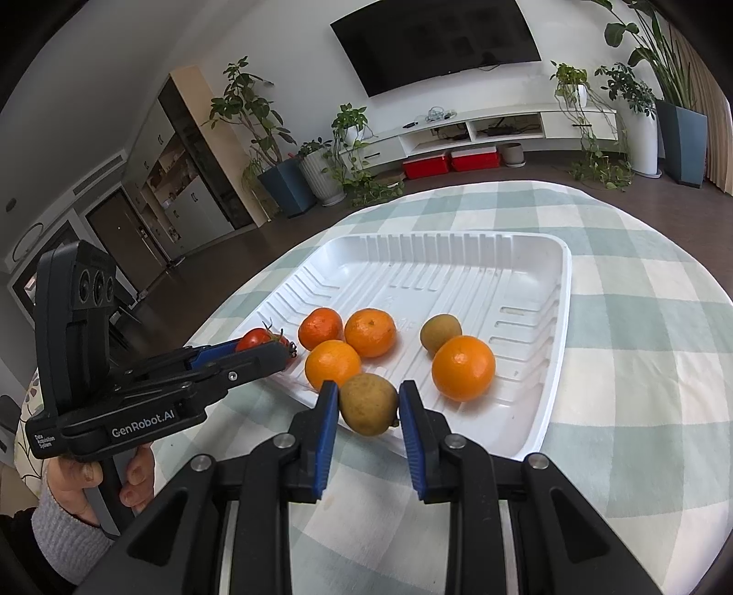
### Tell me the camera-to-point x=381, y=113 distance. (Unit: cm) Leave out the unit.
179.9

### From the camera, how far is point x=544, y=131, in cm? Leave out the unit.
118.2

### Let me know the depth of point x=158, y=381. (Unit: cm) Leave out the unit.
11.3

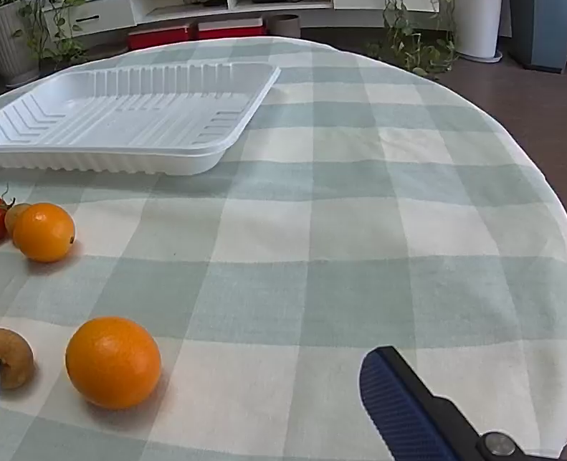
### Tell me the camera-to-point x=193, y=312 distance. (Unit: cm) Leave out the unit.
20.5

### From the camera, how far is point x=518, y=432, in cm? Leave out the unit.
14.5

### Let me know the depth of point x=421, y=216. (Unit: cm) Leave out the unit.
25.5

